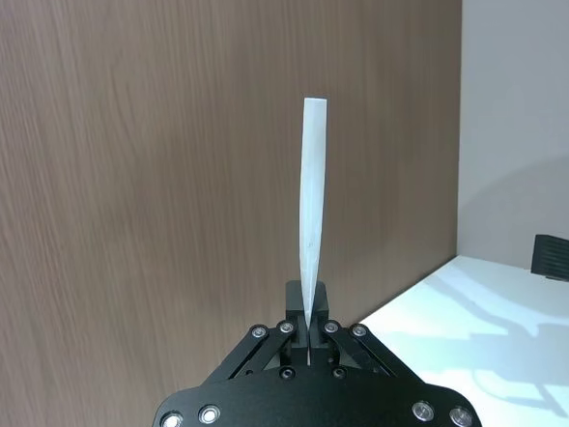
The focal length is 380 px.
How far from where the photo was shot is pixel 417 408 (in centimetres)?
12.7

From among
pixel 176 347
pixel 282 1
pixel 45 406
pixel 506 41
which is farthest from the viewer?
pixel 506 41

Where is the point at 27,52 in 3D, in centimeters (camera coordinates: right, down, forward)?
(-18.5, -11.6, 27.3)

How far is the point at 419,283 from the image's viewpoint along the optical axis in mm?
713

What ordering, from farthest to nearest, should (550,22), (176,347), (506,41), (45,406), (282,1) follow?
(506,41), (550,22), (282,1), (176,347), (45,406)

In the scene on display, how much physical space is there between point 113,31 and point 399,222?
1.678 feet

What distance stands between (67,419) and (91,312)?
3.71 inches

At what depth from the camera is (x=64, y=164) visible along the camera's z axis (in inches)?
11.80

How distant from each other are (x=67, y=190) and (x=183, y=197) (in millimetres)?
102

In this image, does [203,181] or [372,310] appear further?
[372,310]

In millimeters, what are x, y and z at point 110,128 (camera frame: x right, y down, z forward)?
(-146, -72, 319)

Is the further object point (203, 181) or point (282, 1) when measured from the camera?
point (282, 1)

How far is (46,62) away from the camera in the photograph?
0.926 feet

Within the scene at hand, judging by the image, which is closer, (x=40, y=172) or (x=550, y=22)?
(x=40, y=172)

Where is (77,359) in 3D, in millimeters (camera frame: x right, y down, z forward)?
(-178, 126, 328)

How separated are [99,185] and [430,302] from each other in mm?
551

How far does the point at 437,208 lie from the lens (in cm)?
74.3

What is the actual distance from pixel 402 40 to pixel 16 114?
53.1 cm

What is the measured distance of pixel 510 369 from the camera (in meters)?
0.475

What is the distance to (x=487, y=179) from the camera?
0.752 m

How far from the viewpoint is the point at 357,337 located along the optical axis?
154mm

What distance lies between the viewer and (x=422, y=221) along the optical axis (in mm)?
710

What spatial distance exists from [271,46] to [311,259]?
0.333 meters
